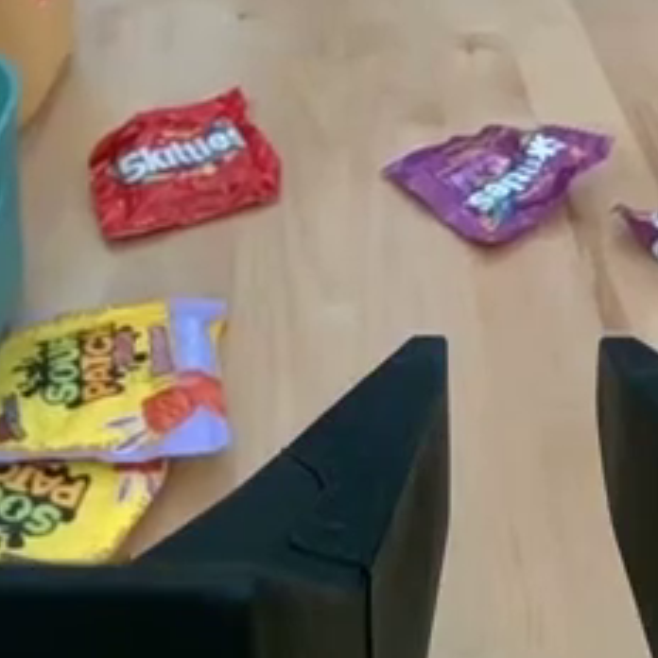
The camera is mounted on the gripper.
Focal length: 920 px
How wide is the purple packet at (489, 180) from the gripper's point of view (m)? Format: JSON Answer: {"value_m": 0.085}
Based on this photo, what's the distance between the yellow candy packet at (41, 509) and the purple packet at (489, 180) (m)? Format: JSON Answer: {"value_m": 0.221}
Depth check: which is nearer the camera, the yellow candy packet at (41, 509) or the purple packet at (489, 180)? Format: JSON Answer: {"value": "yellow candy packet"}
